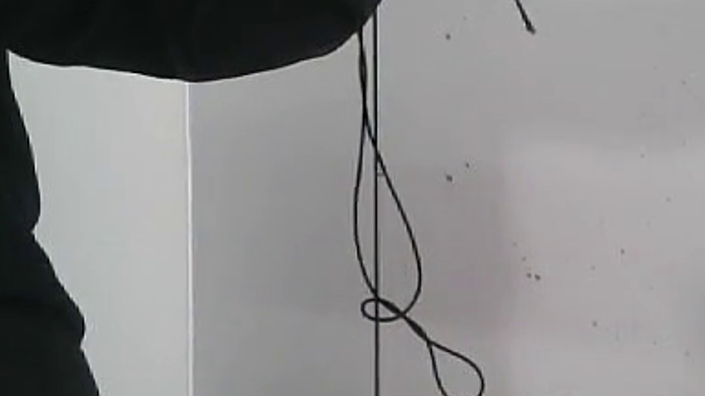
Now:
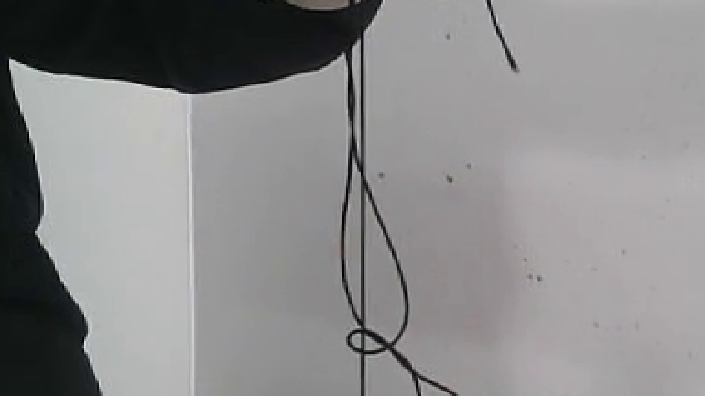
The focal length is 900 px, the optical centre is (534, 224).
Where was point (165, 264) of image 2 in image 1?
[164, 263]
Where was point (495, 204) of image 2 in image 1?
[495, 202]
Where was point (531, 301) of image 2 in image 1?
[532, 299]
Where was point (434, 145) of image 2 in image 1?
[434, 143]
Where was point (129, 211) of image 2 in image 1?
[127, 209]
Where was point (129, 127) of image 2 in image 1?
[127, 125]
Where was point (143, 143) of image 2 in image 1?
[142, 141]
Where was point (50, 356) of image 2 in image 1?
[48, 354]
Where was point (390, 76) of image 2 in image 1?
[390, 73]
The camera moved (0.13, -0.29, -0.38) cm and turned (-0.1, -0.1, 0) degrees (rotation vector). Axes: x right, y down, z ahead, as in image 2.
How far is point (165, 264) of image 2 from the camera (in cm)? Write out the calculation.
In image 1: (164, 263)
Lens distortion: small
Corrected for the turn = (164, 263) rotated by (0.1, 0.1, 0) degrees = (166, 261)
Parallax in y = 261 - 264 = -3 px, too small to triangulate
Depth ≈ 105.7 cm
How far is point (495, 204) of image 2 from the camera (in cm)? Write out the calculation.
In image 1: (495, 202)
Lens distortion: small
Corrected for the turn = (495, 202) rotated by (0.1, 0.1, 0) degrees = (497, 200)
Parallax in y = 200 - 204 = -4 px, too small to triangulate
Depth ≈ 85.8 cm
